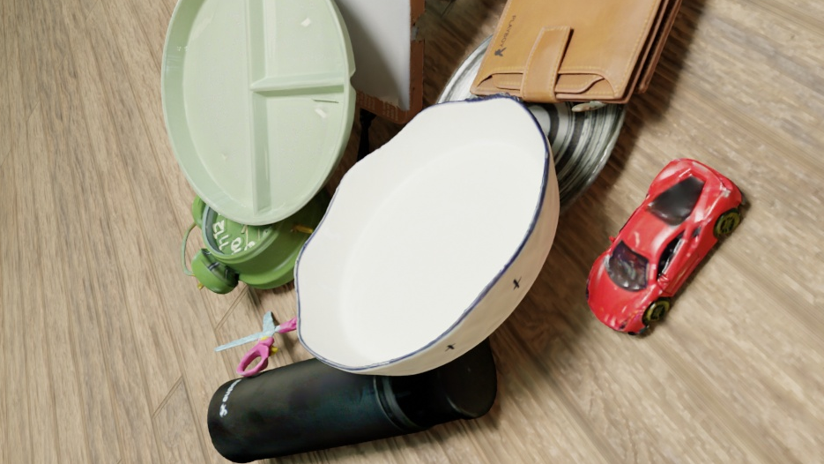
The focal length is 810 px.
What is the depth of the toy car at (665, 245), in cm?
45.6
